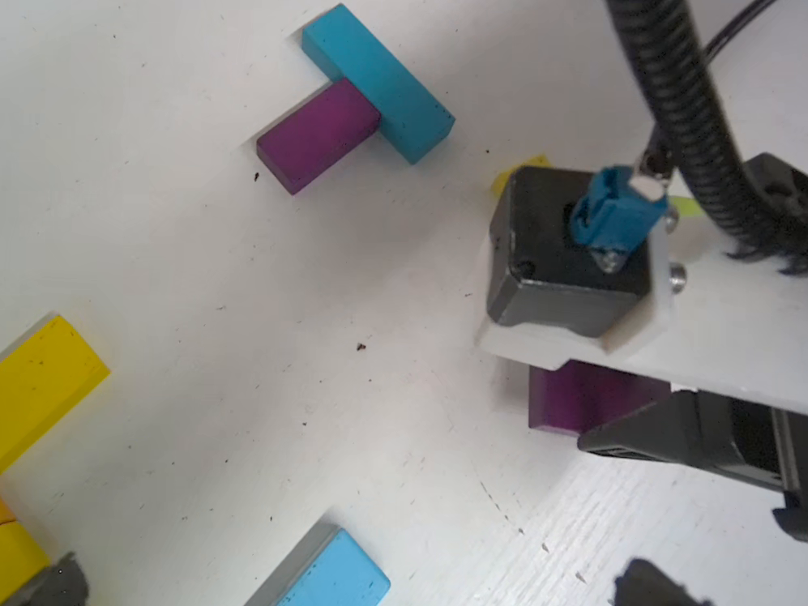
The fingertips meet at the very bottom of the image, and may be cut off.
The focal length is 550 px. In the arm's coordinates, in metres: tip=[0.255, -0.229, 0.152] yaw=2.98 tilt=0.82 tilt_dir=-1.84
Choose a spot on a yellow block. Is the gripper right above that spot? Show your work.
Yellow block: at (51, 371)
Spot straight below the gripper: (310, 531)
Offset right in the image ≈ -0.108 m
Offset up in the image ≈ 0.059 m
Image right, in the arm's axes = (cos(yaw), sin(yaw)) = (cos(2.98), sin(2.98)) = (-0.987, 0.161)
Image up, in the arm's axes = (-sin(yaw), cos(yaw)) = (-0.161, -0.987)
Move = offset right * image right + offset up * image up = -0.108 * (-0.987, 0.161) + 0.059 * (-0.161, -0.987) = (0.097, -0.076) m
Goal = tip + move = (0.255, -0.229) + (0.097, -0.076) = (0.352, -0.305) m
Length of the move = sqrt(0.097^2 + (-0.076)^2) = 0.123 m
Lined up (within 0.02 m)? 0.123 >= 0.02, so no
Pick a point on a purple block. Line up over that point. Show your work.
Purple block: at (332, 124)
Spot straight below the gripper: (310, 531)
Offset right in the image ≈ 0.007 m
Offset up in the image ≈ 0.179 m
Image right, in the arm's axes = (cos(yaw), sin(yaw)) = (cos(2.98), sin(2.98)) = (-0.987, 0.161)
Image up, in the arm's axes = (-sin(yaw), cos(yaw)) = (-0.161, -0.987)
Move = offset right * image right + offset up * image up = 0.007 * (-0.987, 0.161) + 0.179 * (-0.161, -0.987) = (-0.036, -0.176) m
Goal = tip + move = (0.255, -0.229) + (-0.036, -0.176) = (0.219, -0.405) m
Length of the move = sqrt((-0.036)^2 + (-0.176)^2) = 0.180 m
Lined up to begin with (within 0.02 m)? 0.180 >= 0.02, so no
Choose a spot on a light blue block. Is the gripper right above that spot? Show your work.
Light blue block: at (343, 47)
Spot straight below the gripper: (310, 531)
Offset right in the image ≈ 0.013 m
Offset up in the image ≈ 0.223 m
Image right, in the arm's axes = (cos(yaw), sin(yaw)) = (cos(2.98), sin(2.98)) = (-0.987, 0.161)
Image up, in the arm's axes = (-sin(yaw), cos(yaw)) = (-0.161, -0.987)
Move = offset right * image right + offset up * image up = 0.013 * (-0.987, 0.161) + 0.223 * (-0.161, -0.987) = (-0.049, -0.218) m
Goal = tip + move = (0.255, -0.229) + (-0.049, -0.218) = (0.206, -0.447) m
Length of the move = sqrt((-0.049)^2 + (-0.218)^2) = 0.223 m
Lined up (within 0.02 m)? 0.223 >= 0.02, so no
